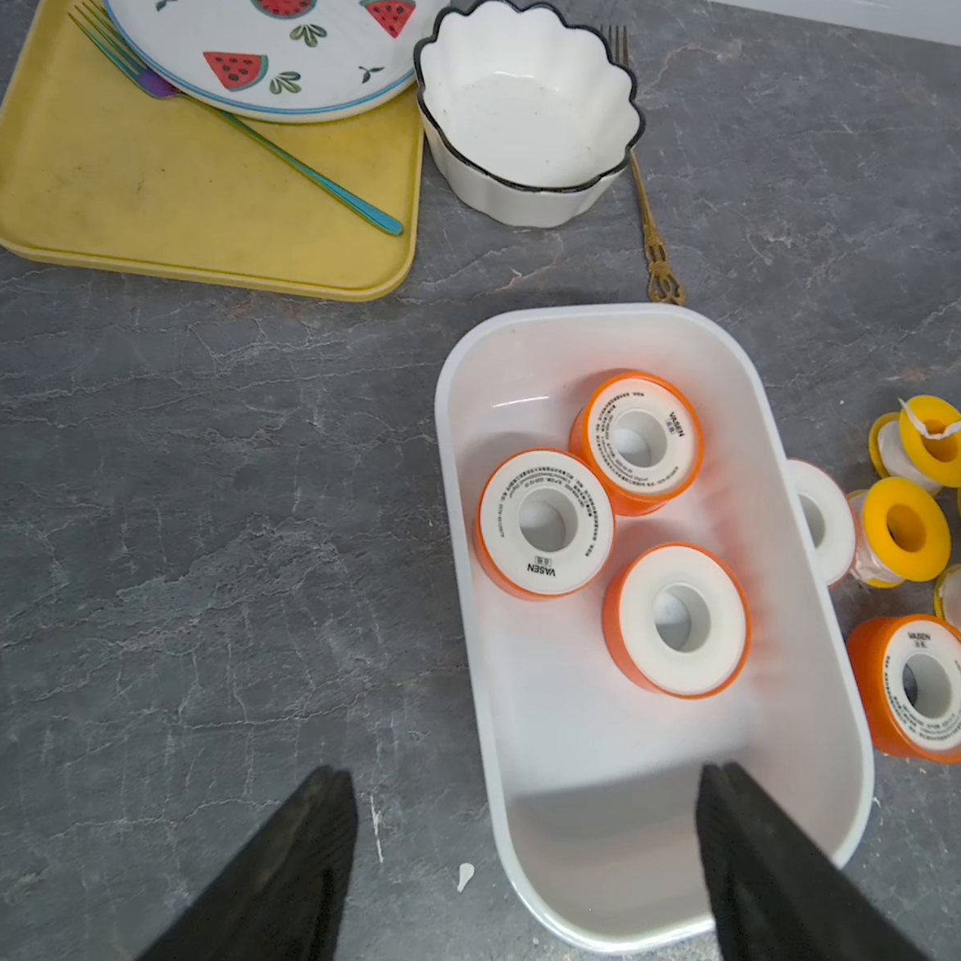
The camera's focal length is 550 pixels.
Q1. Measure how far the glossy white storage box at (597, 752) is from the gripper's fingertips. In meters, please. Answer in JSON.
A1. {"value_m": 0.193}

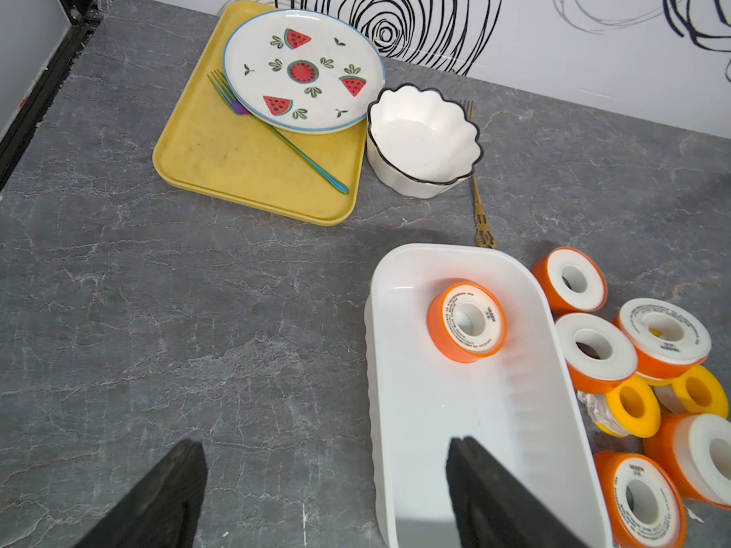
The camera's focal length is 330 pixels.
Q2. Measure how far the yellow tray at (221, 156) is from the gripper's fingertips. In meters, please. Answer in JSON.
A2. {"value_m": 0.345}

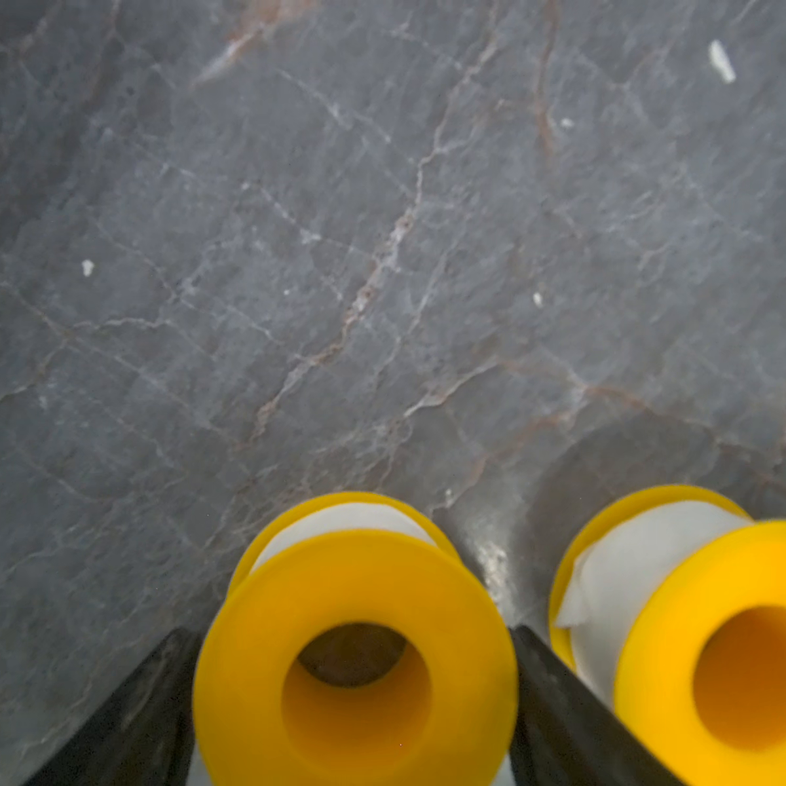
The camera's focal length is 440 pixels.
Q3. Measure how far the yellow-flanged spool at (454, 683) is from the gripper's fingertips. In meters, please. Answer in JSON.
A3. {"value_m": 0.028}

